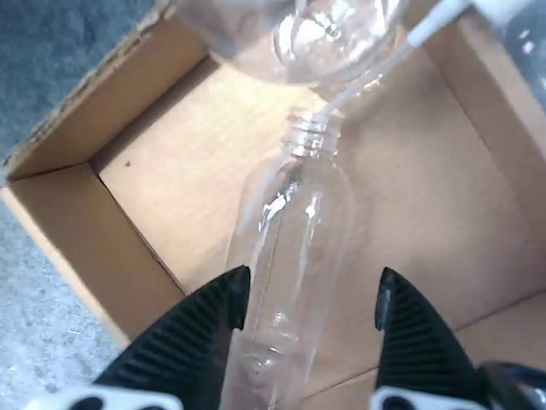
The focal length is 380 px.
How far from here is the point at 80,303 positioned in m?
0.197

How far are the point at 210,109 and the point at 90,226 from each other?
0.067 metres

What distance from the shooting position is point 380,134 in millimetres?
141

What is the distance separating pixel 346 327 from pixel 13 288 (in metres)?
0.173

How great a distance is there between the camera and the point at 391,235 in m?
0.152

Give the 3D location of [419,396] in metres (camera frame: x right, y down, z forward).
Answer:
(0.025, 0.035, 0.072)

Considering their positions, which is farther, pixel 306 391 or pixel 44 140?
pixel 306 391

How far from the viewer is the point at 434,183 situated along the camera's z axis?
14.2cm

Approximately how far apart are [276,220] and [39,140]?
8.9 centimetres

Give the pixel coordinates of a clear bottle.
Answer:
(293, 223)

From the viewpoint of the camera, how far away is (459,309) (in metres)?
0.155

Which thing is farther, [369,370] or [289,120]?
[369,370]

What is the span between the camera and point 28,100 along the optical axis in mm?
169

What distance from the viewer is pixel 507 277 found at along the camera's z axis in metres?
0.147

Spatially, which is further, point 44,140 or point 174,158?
point 174,158

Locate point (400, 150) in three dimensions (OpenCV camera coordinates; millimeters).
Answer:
(43, -20, 142)

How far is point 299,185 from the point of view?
0.503 feet

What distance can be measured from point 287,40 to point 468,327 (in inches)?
5.19
